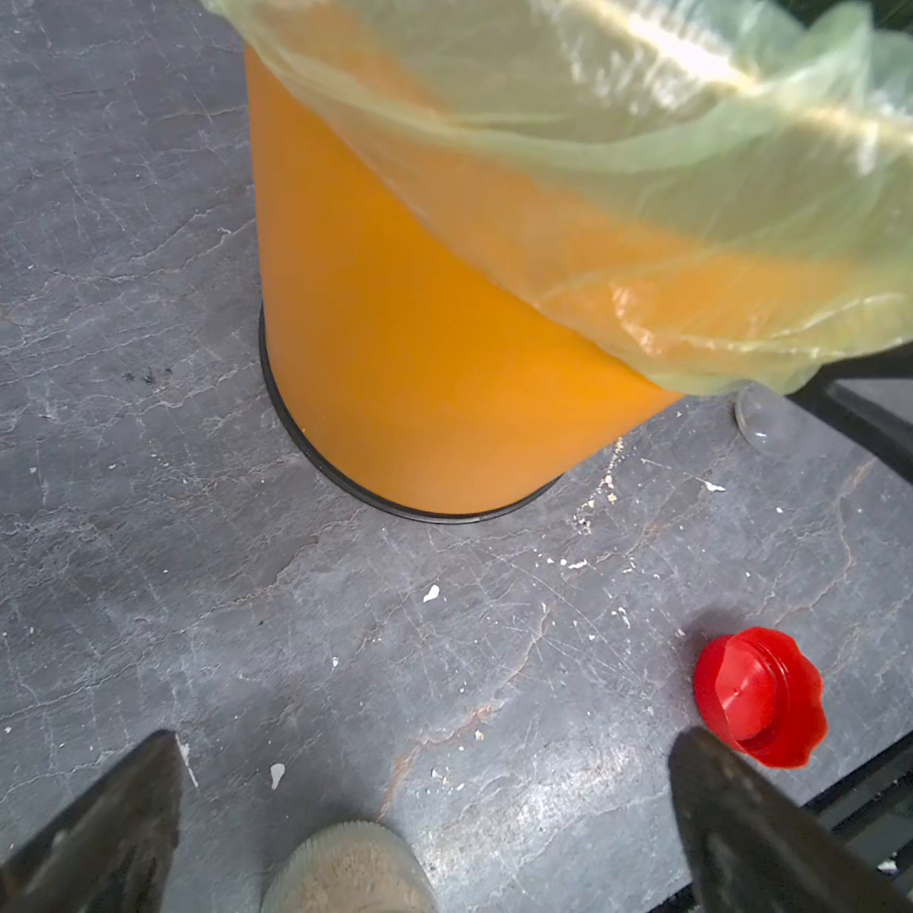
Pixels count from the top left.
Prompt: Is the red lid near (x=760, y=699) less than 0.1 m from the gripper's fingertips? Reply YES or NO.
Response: NO

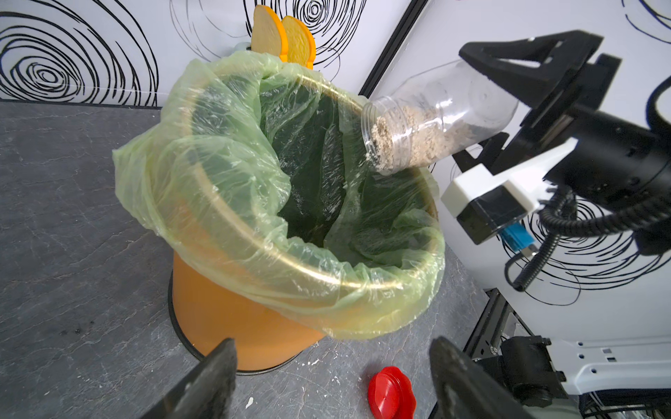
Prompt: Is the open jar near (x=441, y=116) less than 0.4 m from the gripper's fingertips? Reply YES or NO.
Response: YES

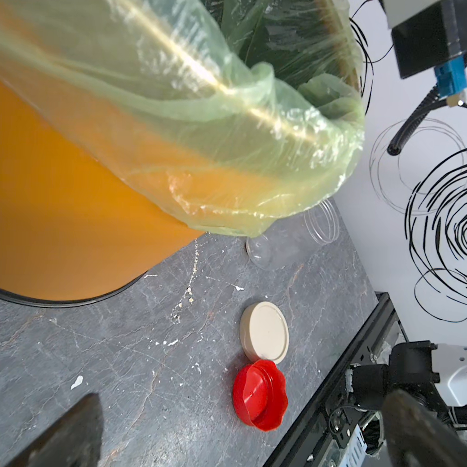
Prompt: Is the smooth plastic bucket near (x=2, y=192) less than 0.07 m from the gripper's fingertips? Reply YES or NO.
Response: NO

